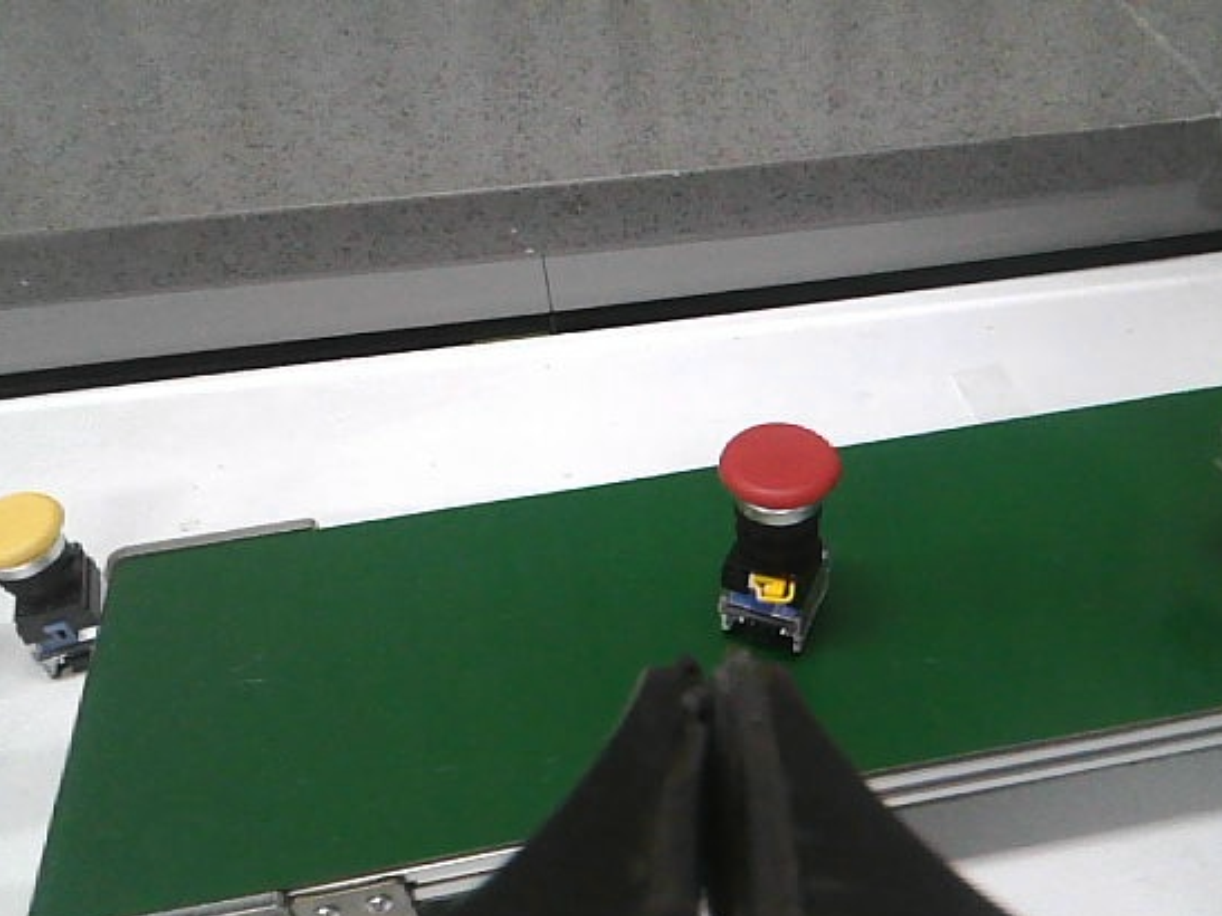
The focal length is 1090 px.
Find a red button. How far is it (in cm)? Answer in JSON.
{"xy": [776, 468], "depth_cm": 33.7}
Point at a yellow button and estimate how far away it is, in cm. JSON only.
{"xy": [25, 514], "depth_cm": 43.0}
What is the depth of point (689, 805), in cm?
8.8
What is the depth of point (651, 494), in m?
0.436
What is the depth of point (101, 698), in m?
0.377
